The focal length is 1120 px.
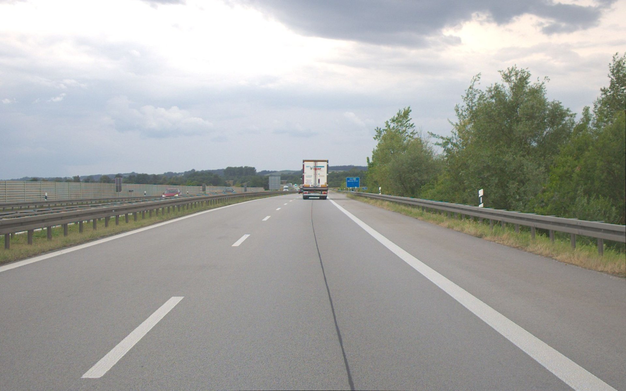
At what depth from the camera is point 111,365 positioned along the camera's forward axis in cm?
916

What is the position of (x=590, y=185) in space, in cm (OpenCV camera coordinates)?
(916, -21, 3654)

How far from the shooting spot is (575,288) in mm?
15857

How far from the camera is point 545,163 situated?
4318 cm

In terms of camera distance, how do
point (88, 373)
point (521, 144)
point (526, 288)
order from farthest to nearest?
1. point (521, 144)
2. point (526, 288)
3. point (88, 373)

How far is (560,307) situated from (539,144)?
33.4m

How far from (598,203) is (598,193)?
460 cm

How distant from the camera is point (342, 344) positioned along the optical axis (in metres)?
10.5

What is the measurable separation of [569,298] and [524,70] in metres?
33.5

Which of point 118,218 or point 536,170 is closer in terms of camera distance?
point 118,218

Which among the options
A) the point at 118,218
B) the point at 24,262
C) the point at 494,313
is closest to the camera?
the point at 494,313

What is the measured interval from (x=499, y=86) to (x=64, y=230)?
2244 centimetres

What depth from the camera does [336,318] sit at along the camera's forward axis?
40.6 feet

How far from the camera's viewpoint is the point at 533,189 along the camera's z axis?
43437mm

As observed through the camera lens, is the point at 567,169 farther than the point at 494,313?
Yes

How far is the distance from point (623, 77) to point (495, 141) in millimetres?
6775

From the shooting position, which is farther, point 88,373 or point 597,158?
point 597,158

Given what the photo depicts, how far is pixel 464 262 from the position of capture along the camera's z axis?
20999 mm

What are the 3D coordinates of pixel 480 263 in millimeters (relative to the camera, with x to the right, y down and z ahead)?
(3172, 1330, 20906)

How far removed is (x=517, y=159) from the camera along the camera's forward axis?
45387 millimetres

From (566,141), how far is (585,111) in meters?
2.41

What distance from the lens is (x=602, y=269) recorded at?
63.0ft

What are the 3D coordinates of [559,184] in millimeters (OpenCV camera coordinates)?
(8410, -223, 37843)
